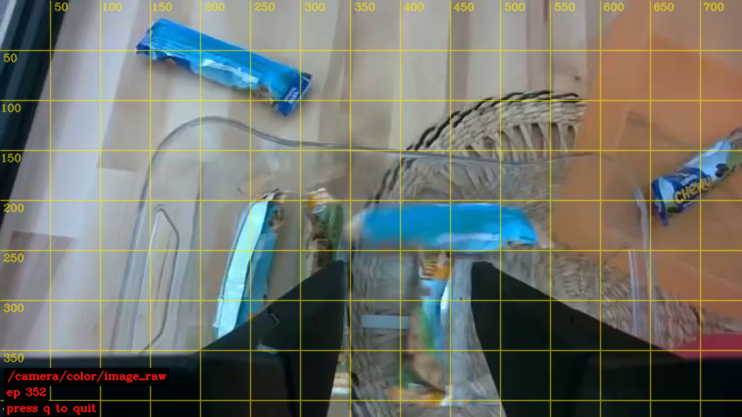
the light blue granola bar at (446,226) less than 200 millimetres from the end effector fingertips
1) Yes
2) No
1
